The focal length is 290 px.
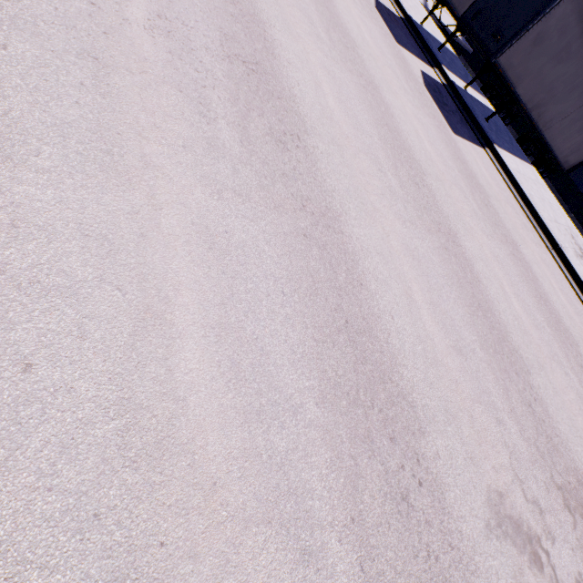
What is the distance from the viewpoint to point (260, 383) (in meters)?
2.78

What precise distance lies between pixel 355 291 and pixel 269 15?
267 inches

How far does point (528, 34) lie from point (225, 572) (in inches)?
631

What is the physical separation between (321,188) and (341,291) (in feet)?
6.06

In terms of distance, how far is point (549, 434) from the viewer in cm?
514

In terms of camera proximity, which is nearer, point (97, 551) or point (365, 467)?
point (97, 551)

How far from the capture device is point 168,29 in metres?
4.37

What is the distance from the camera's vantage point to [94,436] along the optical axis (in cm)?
199

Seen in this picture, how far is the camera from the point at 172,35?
4.36 metres

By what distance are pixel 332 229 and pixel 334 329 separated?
1.64 m

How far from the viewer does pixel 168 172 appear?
10.7ft

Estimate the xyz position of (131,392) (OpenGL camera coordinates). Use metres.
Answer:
(-1.21, -0.76, -2.21)

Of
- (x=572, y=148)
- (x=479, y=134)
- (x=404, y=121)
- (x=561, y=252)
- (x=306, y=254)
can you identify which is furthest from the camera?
(x=572, y=148)

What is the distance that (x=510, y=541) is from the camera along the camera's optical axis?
3580 mm

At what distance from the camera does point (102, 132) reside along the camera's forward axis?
304cm

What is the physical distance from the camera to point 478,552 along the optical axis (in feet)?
10.7

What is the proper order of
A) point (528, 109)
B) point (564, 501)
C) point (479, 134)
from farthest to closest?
point (528, 109), point (479, 134), point (564, 501)

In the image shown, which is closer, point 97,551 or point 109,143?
point 97,551

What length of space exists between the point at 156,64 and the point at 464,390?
6.35 metres

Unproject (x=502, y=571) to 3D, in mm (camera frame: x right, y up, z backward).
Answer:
(2402, -3191, -3320)

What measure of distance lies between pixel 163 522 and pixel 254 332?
1.59 meters

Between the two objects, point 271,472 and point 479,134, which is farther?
point 479,134

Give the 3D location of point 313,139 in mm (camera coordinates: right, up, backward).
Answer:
(400, 2717, -5223)
